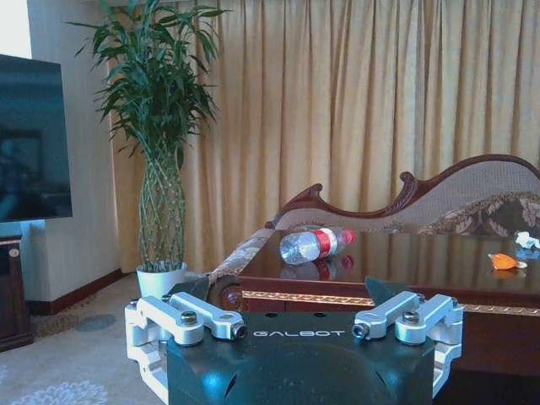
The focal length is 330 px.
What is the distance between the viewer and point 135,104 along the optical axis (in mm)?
2000

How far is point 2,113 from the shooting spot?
5.997 ft

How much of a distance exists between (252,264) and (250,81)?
229.0 cm

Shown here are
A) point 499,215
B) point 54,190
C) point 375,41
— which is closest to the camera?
point 499,215

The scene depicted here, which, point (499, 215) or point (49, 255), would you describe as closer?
point (499, 215)

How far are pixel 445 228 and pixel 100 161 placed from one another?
2.593m

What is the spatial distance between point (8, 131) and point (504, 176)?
9.396ft

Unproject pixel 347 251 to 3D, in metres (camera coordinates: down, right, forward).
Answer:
(0.105, 0.176, 0.775)

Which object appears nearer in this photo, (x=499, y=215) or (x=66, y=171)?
(x=499, y=215)

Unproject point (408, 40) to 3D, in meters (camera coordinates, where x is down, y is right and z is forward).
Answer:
(-1.241, 1.018, 2.448)

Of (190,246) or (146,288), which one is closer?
(146,288)

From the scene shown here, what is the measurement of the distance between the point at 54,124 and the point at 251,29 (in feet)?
5.245

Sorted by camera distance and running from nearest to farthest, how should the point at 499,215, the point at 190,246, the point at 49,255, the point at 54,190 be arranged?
the point at 499,215 → the point at 54,190 → the point at 49,255 → the point at 190,246

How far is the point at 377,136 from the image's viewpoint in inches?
101.37

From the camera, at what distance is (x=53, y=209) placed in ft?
6.656

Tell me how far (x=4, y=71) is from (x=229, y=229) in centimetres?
177.7

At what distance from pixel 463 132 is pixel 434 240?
6.668 ft

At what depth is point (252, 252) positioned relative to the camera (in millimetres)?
1580

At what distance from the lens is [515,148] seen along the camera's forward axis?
244.7cm

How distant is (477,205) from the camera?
1.799 meters

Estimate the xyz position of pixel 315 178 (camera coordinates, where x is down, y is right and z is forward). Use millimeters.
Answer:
(-228, 346, 2657)

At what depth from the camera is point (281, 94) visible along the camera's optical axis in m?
2.649

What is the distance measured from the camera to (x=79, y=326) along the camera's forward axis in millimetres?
2104
